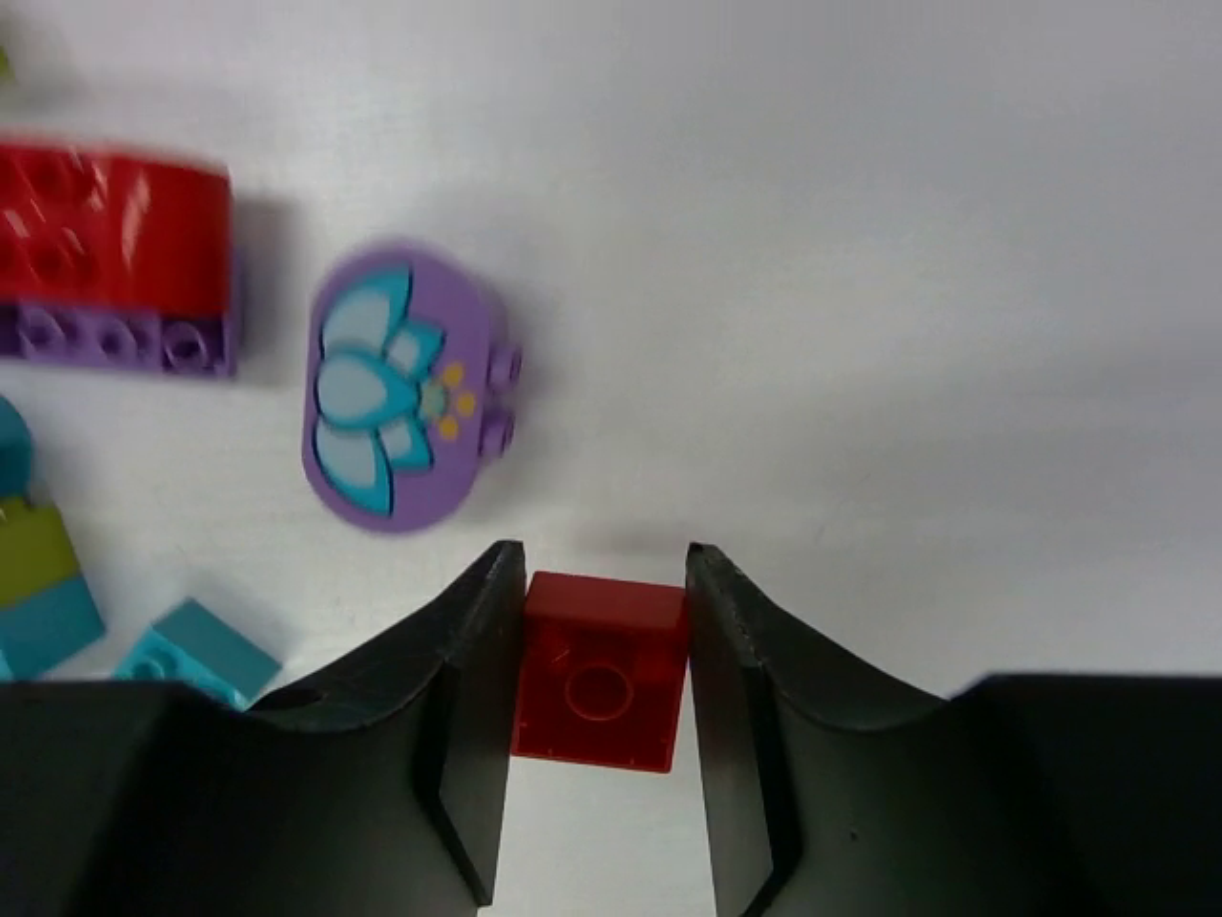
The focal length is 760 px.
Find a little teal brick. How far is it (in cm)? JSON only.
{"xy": [193, 648], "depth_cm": 18.6}
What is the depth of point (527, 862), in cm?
21.2
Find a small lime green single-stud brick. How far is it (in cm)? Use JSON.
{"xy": [35, 549], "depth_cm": 18.3}
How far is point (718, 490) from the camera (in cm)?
19.3
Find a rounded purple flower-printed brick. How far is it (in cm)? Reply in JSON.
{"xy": [472, 367], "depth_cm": 15.9}
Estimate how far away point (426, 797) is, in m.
0.072
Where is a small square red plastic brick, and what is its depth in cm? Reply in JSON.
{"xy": [604, 663], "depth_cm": 13.9}
